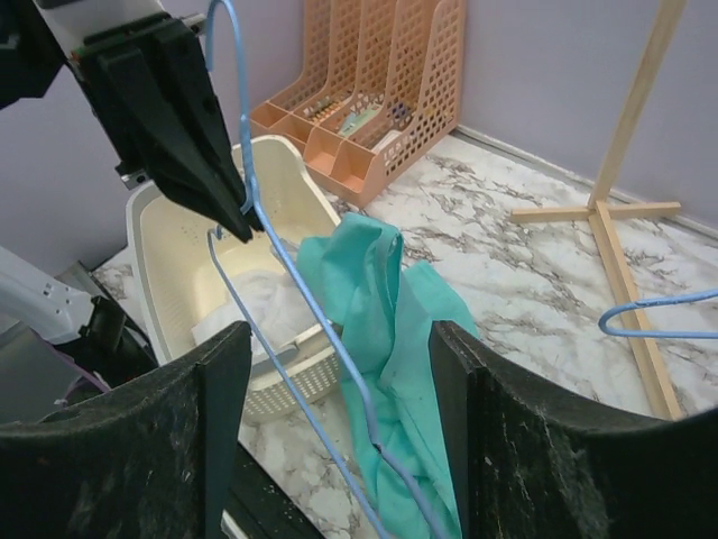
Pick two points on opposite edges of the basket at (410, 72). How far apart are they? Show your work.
Actual size ≈ 37.2 cm
Edges: (304, 52), (457, 125)
Apparent size = √((457 − 304)² + (125 − 52)²) = 170 px
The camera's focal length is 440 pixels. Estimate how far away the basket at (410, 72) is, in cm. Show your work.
Distance = focal length × actual size ÷ apparent size = 440 × 37.2 ÷ 170 = 96.3 cm
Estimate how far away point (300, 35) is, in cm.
96.6
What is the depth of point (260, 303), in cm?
67.4
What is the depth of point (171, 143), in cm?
25.4
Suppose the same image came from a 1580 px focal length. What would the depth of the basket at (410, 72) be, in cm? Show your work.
Distance = focal length × actual size ÷ apparent size = 1580 × 37.2 ÷ 170 = 345.7 cm
